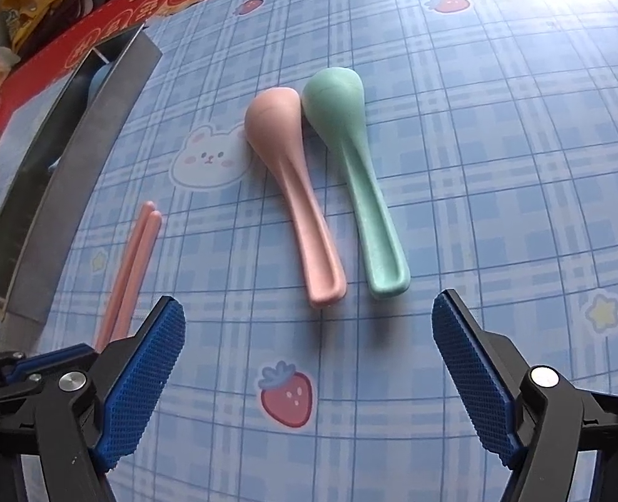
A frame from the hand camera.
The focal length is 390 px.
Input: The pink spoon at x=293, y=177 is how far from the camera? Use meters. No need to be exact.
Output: The pink spoon at x=293, y=177 sits about 0.19 meters away.
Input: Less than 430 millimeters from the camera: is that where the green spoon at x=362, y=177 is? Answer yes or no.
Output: yes
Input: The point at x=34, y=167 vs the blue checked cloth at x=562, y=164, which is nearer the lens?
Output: It's the blue checked cloth at x=562, y=164.
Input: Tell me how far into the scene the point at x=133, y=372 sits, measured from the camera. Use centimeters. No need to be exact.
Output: 8 centimeters, roughly.
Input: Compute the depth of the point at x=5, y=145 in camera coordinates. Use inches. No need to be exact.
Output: Roughly 18 inches from the viewpoint.
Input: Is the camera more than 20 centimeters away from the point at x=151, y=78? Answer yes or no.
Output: yes
